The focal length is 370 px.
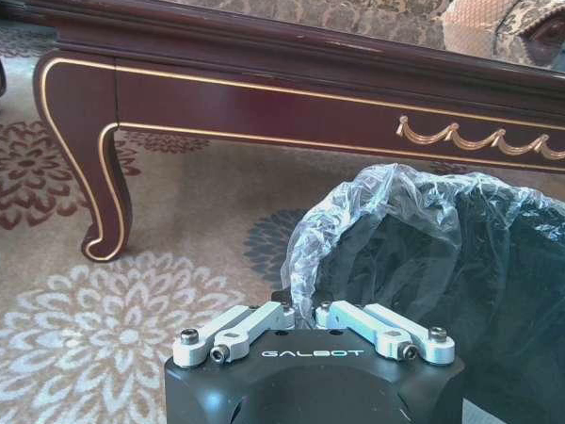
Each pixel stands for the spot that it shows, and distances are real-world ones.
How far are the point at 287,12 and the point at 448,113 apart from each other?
1.111 ft

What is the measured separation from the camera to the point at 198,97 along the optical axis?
1.942 ft

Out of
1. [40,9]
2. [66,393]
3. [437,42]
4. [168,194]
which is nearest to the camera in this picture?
[40,9]

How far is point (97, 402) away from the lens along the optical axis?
0.55 m

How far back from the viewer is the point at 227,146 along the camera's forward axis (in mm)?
1287

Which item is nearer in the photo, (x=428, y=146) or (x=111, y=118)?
(x=111, y=118)

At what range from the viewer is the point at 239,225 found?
0.94 meters

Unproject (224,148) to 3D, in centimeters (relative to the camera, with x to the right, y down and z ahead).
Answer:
(-20.0, -21.9, 127.8)

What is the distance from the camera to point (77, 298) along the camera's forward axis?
682mm

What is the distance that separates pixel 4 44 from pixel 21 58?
0.23 metres

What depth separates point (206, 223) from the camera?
92.2cm

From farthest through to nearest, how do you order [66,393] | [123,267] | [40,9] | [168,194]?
[168,194] > [123,267] > [66,393] > [40,9]

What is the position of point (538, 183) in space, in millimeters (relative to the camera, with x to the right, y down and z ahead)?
(1048, -118, 1509)

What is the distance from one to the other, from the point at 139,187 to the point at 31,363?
52.4 cm

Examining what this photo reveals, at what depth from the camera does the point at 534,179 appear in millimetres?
1537

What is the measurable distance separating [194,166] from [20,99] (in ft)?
2.40

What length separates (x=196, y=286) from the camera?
75.2 cm

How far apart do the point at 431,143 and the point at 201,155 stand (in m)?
0.74

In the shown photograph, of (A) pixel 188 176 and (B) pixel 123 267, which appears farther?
(A) pixel 188 176

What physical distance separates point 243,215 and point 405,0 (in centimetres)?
184.5

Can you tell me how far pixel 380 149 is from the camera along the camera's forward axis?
0.70 meters

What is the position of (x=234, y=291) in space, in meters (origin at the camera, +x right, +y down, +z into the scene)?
(-0.098, 0.164, 0.760)

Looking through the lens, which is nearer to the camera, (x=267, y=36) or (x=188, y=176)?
(x=267, y=36)
